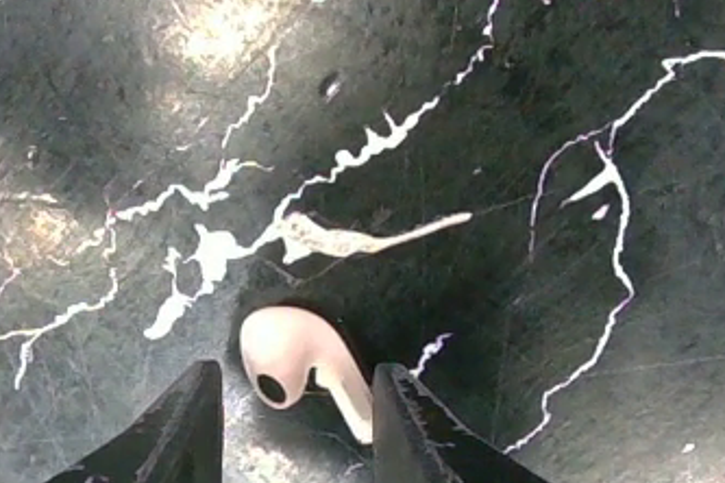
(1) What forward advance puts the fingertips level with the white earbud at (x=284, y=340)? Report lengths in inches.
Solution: 0.3 inches.
